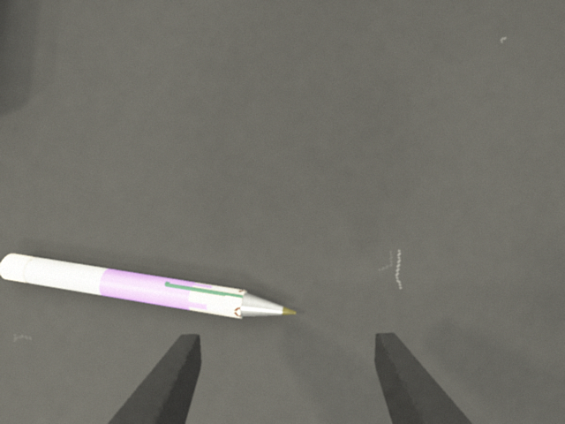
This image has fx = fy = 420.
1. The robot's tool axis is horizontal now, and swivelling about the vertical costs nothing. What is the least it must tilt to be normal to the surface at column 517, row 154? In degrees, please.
90
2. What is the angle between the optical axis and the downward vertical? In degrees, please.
22
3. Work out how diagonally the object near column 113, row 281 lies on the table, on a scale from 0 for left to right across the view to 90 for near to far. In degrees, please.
10
